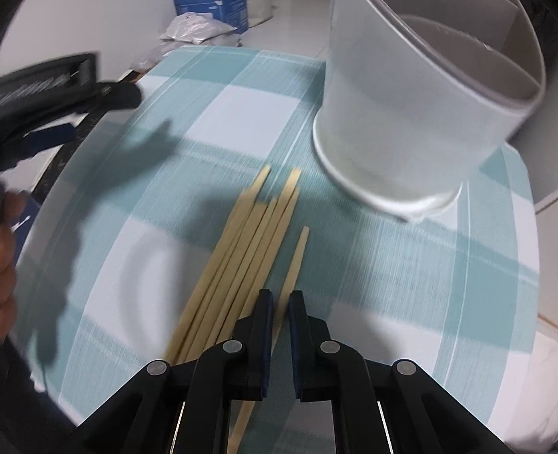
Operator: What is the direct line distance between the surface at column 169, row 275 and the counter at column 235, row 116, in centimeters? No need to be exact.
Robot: 13 cm
